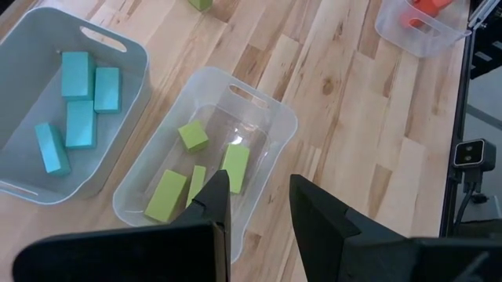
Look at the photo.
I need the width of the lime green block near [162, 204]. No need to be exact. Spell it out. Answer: Thirty-one millimetres.
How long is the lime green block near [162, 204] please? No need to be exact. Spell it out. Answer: Sixty millimetres.
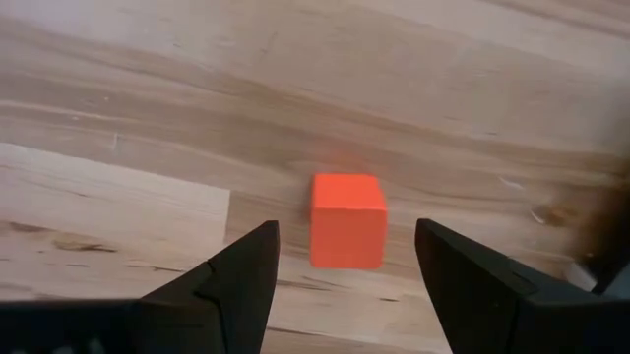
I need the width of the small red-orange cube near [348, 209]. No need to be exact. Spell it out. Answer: Twenty-nine millimetres.
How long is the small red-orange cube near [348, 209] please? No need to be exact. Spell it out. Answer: Forty-one millimetres.
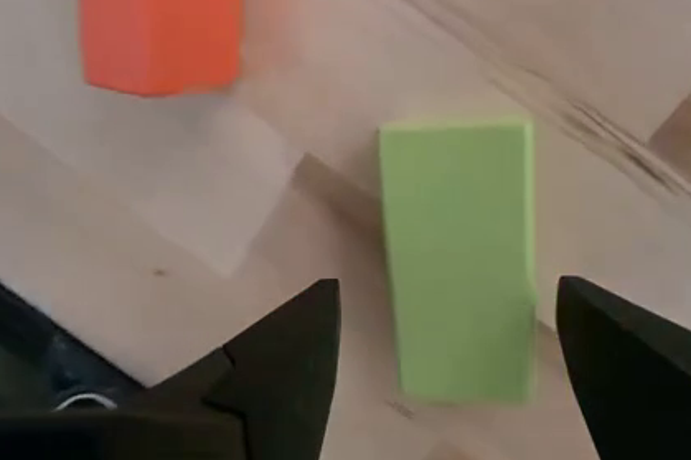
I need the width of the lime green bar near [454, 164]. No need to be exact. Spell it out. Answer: Twenty-nine millimetres.
